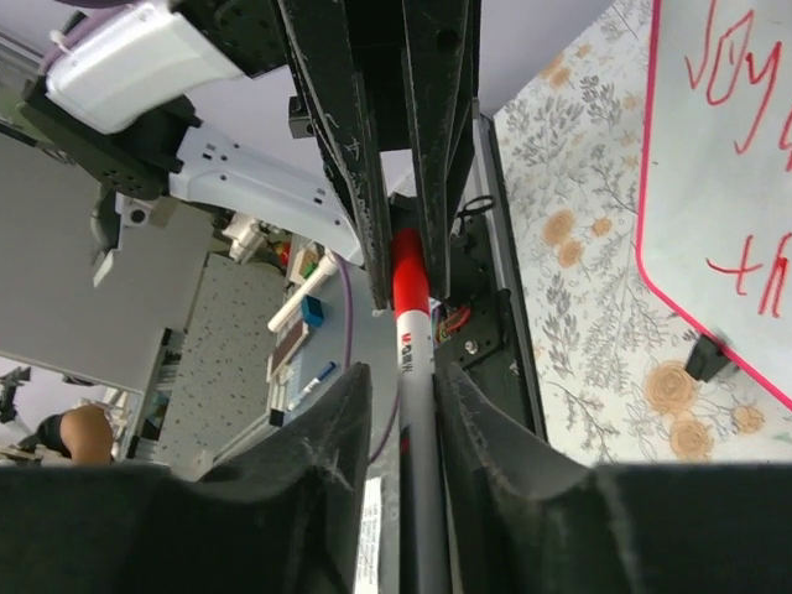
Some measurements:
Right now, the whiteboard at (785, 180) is 9 inches from the gripper tips.
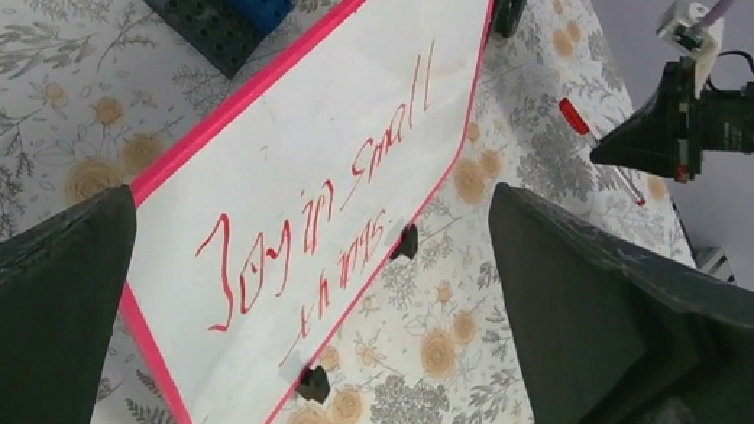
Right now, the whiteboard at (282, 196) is 6 inches from the gripper tips.
